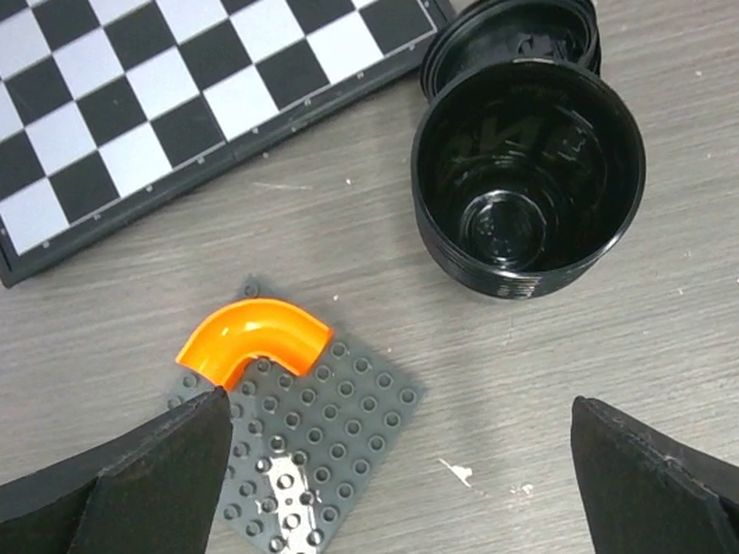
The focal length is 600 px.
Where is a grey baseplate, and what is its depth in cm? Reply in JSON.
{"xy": [320, 446], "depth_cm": 34.7}
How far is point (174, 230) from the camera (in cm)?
37.6
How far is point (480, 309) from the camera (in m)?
0.36
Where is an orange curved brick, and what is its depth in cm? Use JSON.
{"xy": [253, 341], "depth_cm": 33.7}
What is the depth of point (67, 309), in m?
0.38
